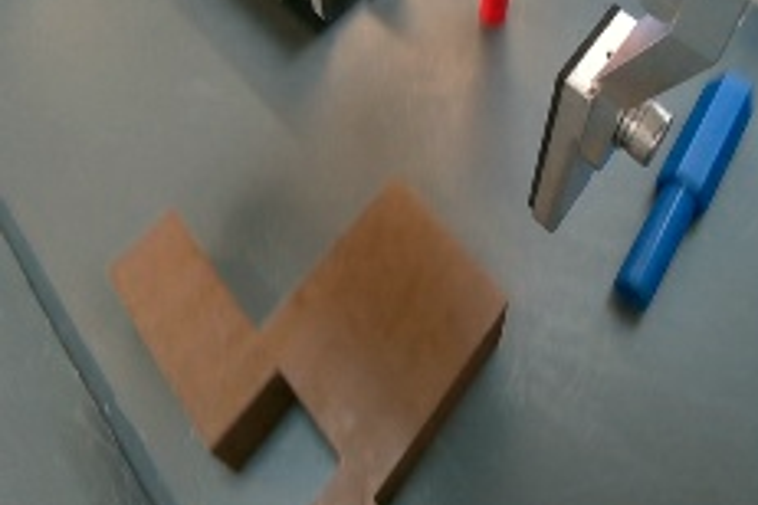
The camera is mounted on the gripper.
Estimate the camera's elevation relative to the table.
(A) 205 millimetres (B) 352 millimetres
A

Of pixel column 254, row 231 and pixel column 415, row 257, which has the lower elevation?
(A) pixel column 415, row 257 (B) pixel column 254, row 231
B

